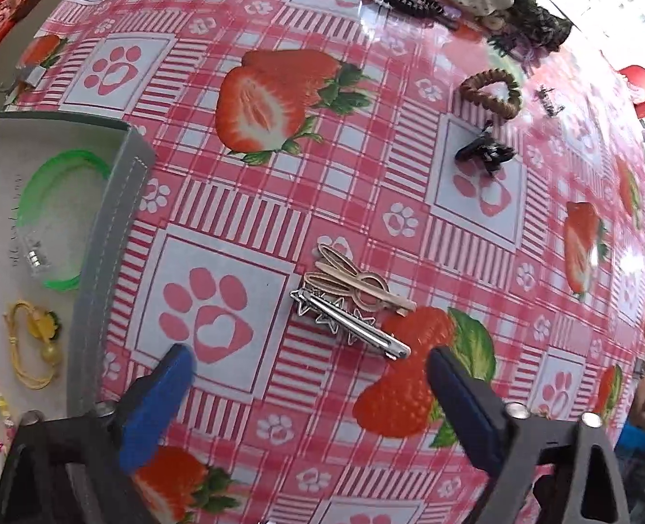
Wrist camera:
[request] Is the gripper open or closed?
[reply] The gripper is open.
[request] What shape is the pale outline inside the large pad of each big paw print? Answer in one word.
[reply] Heart
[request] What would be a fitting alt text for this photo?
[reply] A gripper reaches toward hair accessories on a red and white checked tablecloth.
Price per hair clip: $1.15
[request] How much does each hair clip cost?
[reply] Each hair clip costs $1.15.
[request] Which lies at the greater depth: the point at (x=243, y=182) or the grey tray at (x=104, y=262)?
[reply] The point at (x=243, y=182)
